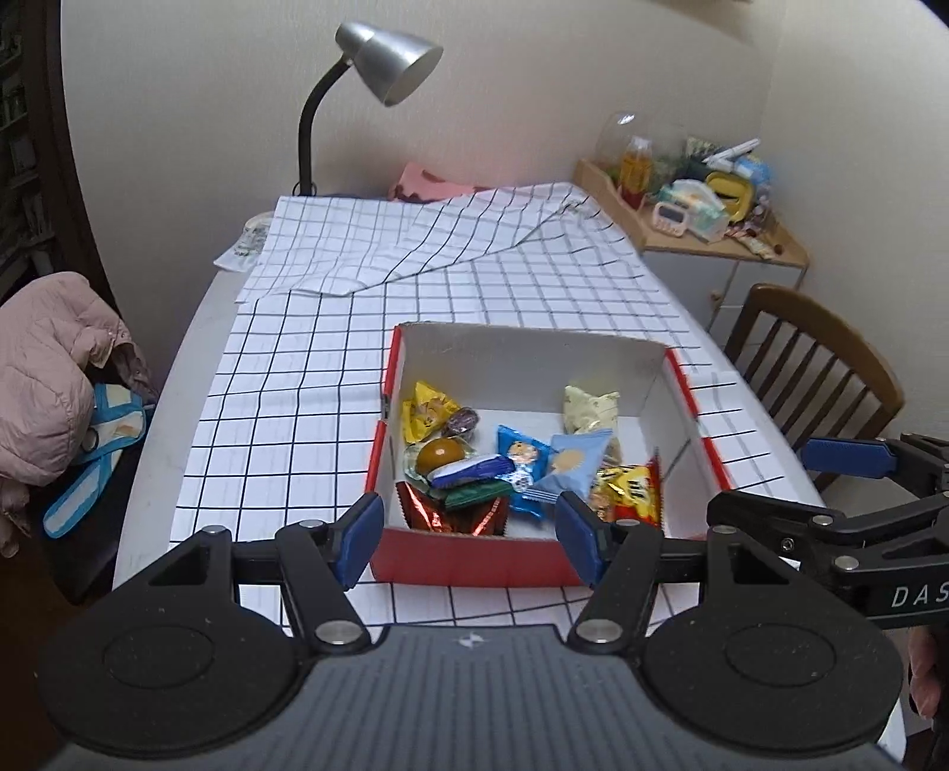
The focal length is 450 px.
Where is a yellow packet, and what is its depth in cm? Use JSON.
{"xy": [430, 408], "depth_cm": 44.2}
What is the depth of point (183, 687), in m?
0.041
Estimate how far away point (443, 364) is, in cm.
44.7
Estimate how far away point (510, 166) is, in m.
0.971
